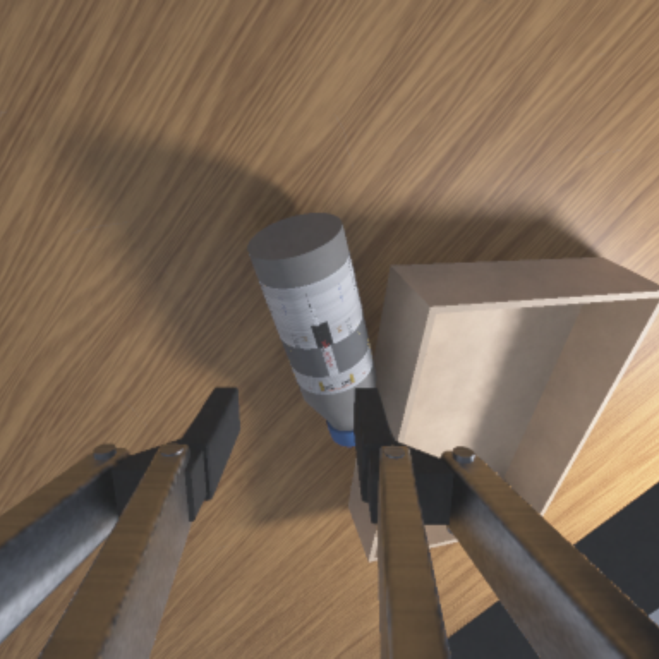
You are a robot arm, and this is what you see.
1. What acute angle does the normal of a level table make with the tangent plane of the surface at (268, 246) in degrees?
0°
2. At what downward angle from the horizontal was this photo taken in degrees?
53°
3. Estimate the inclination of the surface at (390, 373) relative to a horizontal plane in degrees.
90°
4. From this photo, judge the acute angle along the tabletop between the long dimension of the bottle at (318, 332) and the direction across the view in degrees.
77°
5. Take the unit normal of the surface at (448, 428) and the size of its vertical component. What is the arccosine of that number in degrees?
0°
